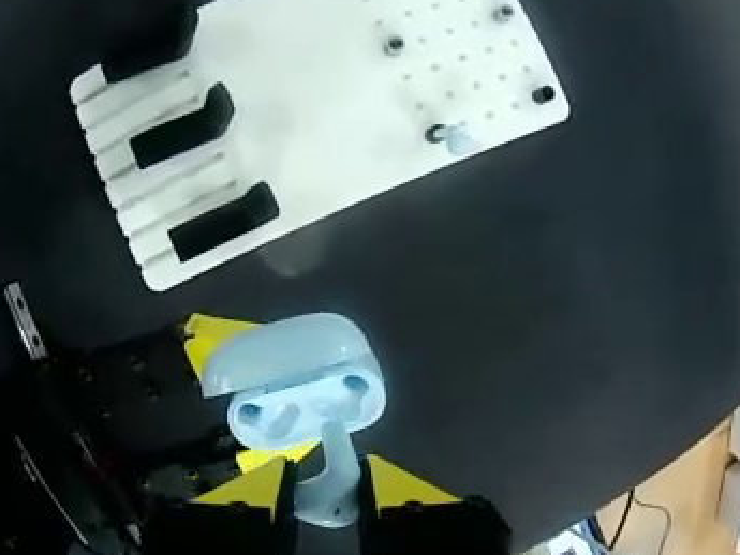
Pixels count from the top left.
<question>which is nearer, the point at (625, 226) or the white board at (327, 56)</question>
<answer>white board at (327, 56)</answer>
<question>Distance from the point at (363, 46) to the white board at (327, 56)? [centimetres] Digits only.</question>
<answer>2.3</answer>
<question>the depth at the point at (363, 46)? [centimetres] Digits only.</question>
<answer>25.1</answer>
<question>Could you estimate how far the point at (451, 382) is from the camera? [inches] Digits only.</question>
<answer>11.7</answer>
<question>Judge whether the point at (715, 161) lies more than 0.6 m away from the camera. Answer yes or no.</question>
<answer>no</answer>
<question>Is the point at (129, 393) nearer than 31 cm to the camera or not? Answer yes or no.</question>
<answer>yes</answer>
